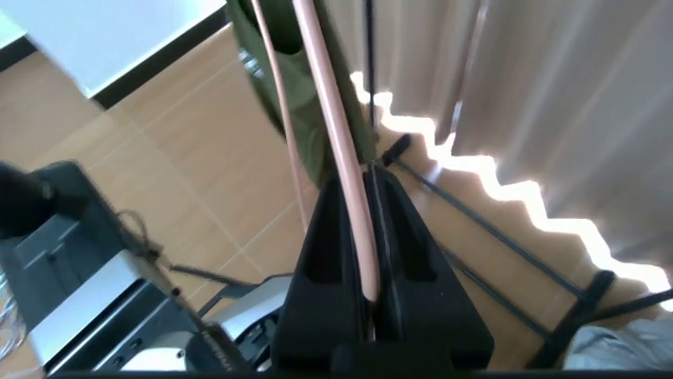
The scene depth at point (463, 251) is 1.055m.
The scene depth at point (574, 221) is 1.021m.
The scene depth at point (451, 128) is 1.172m.
